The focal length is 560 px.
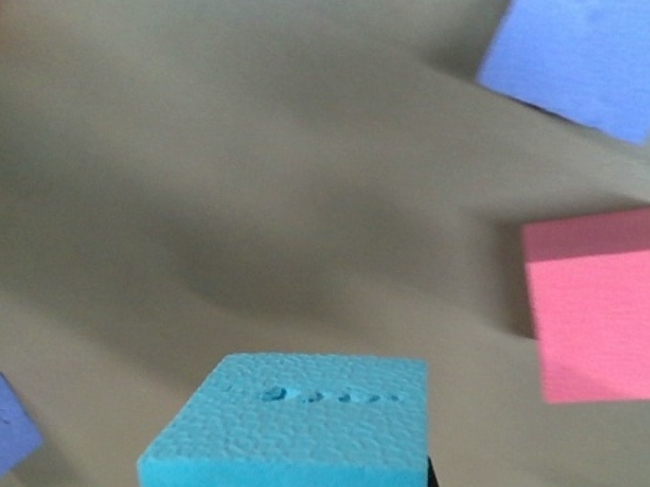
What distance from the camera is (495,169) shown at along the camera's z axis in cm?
25.3

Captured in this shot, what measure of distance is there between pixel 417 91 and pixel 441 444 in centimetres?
18.7

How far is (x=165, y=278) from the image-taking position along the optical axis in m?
0.330

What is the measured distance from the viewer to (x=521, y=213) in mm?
255

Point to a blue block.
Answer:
(288, 470)

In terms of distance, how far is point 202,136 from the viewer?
0.974 feet

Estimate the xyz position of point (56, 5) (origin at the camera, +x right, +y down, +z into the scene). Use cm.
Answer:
(-14.0, -12.5, 30.4)

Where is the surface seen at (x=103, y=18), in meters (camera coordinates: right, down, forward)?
(-0.114, -0.115, 0.297)

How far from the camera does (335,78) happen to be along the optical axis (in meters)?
0.265

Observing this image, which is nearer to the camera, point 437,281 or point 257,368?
point 257,368

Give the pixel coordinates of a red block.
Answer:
[619, 304]

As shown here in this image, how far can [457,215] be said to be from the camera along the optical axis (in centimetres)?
26.4

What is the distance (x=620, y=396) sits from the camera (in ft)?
0.682

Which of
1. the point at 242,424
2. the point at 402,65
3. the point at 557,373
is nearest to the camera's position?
the point at 242,424

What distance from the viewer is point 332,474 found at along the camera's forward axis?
0.347ft

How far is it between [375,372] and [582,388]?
11.2 centimetres

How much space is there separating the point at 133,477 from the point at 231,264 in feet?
0.632

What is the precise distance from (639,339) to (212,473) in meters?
0.168

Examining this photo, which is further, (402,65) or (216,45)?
(216,45)
